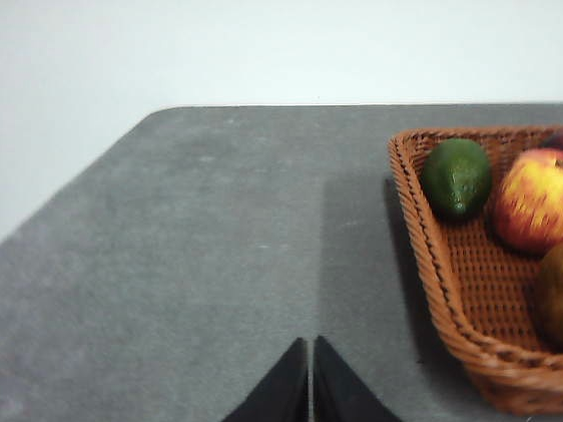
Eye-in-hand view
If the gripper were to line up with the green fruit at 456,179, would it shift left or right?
right

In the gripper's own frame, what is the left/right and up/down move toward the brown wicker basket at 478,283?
right: 11.4 cm, then down: 6.6 cm

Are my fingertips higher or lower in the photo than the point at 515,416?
higher

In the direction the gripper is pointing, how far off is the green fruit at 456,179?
24.0 cm

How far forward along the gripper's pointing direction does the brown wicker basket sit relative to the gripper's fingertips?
17.9 cm

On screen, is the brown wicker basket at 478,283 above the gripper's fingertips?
yes

